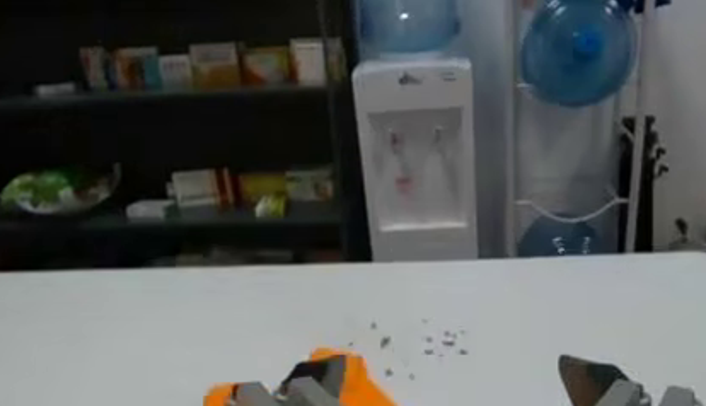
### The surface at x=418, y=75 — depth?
139 centimetres

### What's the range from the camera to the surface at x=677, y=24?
156 centimetres

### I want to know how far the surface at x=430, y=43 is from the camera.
145 centimetres

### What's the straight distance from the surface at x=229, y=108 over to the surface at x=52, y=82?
60 centimetres

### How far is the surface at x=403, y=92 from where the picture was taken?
140 centimetres

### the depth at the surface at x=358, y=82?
142 centimetres

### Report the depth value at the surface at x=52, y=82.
200 centimetres

